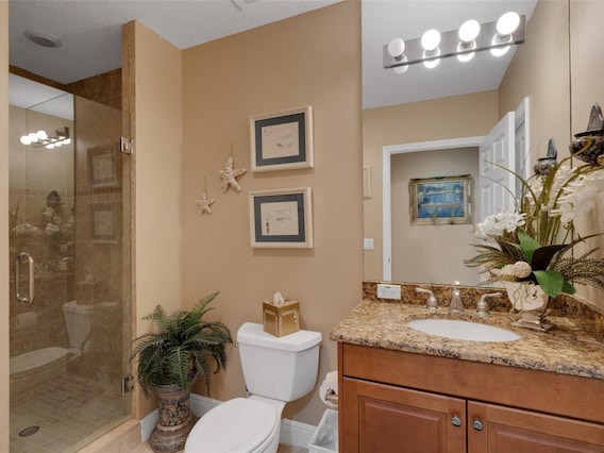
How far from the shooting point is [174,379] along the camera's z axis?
183 cm

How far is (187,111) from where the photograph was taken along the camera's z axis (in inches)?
89.4

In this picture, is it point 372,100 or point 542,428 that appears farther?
point 372,100

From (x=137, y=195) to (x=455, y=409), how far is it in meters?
1.90

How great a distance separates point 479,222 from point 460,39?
34.6 inches

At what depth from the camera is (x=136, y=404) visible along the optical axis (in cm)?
194

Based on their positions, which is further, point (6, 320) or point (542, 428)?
point (6, 320)

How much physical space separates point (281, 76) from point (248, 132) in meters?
0.39

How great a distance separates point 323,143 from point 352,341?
1122mm

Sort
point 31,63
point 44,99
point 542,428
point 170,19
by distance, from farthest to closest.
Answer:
point 31,63
point 170,19
point 44,99
point 542,428

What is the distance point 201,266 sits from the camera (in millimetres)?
2219

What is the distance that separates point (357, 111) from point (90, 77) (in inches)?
89.0

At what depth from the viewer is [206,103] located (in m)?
2.20

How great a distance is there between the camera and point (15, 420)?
1.49 meters

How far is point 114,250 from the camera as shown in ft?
6.38

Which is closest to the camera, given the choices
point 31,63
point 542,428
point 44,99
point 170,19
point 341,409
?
point 542,428

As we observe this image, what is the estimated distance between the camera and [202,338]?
1.84 m

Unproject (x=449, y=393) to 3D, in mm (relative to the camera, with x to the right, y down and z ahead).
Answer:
(478, 544, 1064)

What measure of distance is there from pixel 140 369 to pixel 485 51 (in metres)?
2.39

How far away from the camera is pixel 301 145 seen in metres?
1.88

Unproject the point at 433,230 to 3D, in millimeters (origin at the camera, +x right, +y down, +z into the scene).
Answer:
(658, 18, 1643)

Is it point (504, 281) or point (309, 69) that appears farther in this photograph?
point (309, 69)

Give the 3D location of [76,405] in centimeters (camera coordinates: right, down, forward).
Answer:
(-122, 97, 174)
